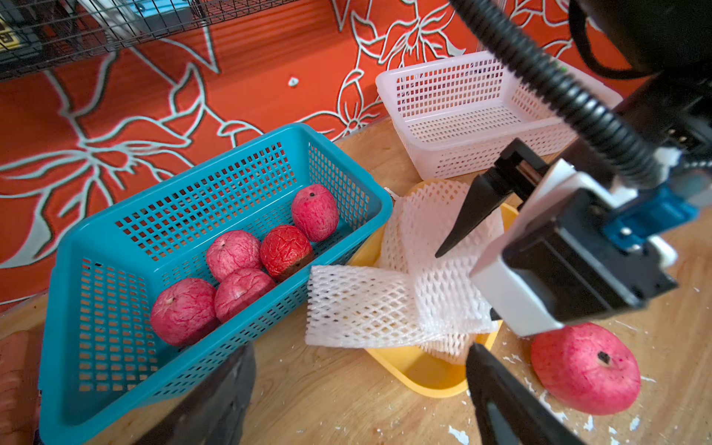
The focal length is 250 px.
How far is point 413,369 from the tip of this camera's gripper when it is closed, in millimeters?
221

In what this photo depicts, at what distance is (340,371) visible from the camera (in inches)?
11.29

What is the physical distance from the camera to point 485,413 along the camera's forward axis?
0.267ft

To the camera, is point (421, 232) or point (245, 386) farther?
point (421, 232)

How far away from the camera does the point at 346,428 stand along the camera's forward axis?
0.835 ft

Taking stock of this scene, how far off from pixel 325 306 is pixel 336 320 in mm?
16

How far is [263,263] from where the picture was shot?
32.5 cm

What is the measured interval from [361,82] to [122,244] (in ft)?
1.674

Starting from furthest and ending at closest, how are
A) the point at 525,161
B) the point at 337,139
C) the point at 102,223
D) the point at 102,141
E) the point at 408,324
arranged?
1. the point at 337,139
2. the point at 102,141
3. the point at 102,223
4. the point at 408,324
5. the point at 525,161

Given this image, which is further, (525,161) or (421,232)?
(421,232)

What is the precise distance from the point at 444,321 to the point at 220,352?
0.229 meters

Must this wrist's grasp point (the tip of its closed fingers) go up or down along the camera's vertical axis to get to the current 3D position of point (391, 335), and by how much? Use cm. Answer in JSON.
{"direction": "down", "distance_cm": 4.9}

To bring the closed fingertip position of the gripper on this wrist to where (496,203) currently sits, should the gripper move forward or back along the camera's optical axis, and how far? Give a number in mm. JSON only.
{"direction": "forward", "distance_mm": 74}

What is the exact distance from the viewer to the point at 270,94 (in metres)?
0.462

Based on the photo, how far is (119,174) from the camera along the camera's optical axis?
1.284 feet

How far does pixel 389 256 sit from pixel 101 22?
0.346 m

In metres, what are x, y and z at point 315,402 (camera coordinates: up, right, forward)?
(-0.191, -0.048, 0.270)

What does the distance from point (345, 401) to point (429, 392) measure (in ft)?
0.339

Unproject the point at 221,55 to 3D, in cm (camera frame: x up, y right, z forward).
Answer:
(23.3, -21.7, 38.9)

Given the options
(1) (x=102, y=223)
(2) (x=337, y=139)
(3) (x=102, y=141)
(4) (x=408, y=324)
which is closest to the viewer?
(4) (x=408, y=324)

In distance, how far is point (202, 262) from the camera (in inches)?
15.51

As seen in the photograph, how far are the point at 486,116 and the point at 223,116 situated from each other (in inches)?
21.25

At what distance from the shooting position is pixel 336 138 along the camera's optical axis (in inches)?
23.67

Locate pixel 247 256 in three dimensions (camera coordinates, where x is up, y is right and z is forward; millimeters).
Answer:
(-52, -150, 333)

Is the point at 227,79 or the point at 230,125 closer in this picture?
the point at 227,79

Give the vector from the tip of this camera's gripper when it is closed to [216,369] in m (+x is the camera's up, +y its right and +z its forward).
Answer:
(0.005, -0.045, -0.017)

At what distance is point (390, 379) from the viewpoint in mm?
277
